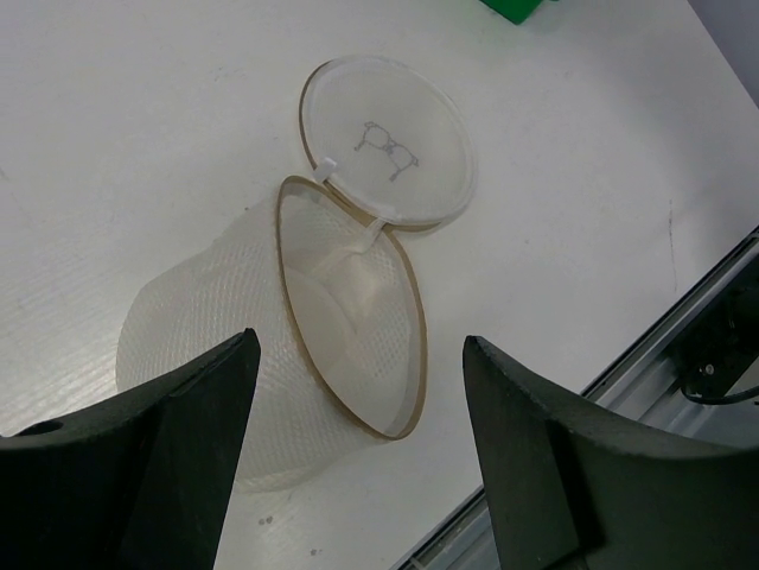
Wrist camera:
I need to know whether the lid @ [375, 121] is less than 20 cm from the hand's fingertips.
No.
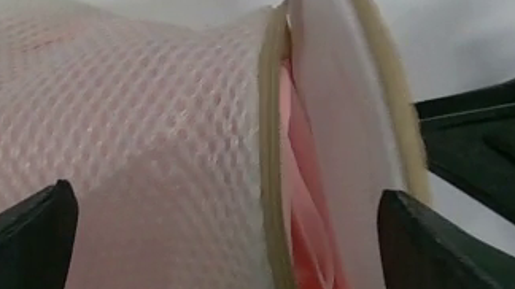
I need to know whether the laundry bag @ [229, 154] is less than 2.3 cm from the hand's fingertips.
Yes.
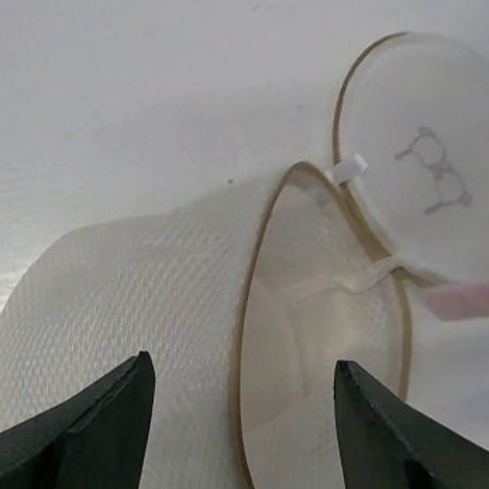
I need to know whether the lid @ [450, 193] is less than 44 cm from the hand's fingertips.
Yes.
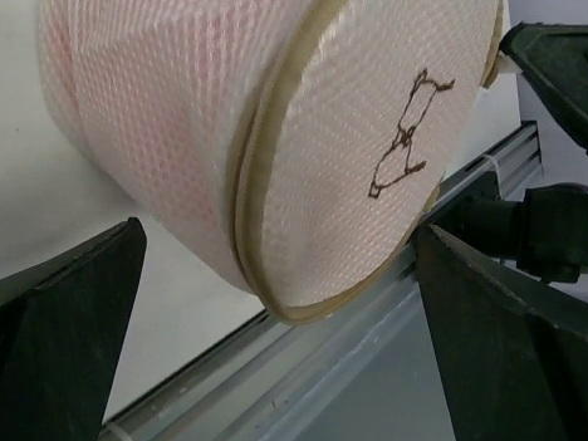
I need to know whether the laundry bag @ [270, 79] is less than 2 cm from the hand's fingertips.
No.
